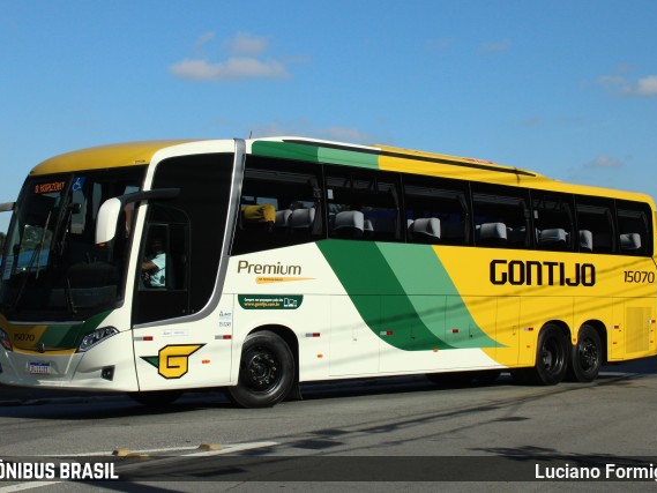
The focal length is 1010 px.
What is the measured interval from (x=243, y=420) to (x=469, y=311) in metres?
6.18

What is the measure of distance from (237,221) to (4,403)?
18.4 feet

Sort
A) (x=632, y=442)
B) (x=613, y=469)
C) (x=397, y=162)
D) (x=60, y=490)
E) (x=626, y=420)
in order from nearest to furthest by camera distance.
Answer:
(x=60, y=490), (x=613, y=469), (x=632, y=442), (x=626, y=420), (x=397, y=162)

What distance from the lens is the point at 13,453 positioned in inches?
385

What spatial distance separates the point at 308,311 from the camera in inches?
584

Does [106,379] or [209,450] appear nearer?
[209,450]

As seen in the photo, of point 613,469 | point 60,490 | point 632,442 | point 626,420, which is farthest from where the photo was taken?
point 626,420

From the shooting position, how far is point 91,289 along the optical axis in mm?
12573

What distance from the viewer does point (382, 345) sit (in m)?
15.9

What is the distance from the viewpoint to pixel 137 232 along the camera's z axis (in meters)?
12.8

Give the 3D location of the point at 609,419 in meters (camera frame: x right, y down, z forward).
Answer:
(3.72, 2.29, 13.47)

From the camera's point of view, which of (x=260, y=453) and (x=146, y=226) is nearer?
(x=260, y=453)

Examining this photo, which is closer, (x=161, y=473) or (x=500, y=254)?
(x=161, y=473)

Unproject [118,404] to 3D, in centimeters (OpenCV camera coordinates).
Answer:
(-338, 255, 1625)

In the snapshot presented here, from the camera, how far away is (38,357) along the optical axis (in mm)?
12773

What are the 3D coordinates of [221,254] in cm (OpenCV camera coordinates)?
(-144, 11, 1354)

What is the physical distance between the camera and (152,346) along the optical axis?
12756 mm

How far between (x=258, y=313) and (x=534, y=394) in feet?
19.2

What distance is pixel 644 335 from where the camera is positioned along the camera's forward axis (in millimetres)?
21622

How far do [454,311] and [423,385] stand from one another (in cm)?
359

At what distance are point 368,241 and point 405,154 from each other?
204cm

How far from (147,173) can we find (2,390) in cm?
778

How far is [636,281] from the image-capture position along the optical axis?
841 inches
